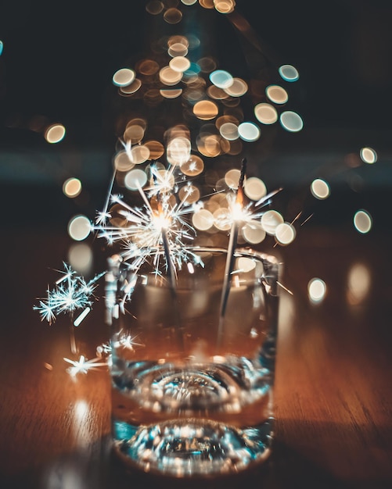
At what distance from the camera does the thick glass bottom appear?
0.48 m
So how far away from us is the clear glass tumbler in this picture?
0.50 m
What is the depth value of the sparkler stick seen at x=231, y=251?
0.48 m
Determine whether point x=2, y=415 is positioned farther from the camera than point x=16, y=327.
No
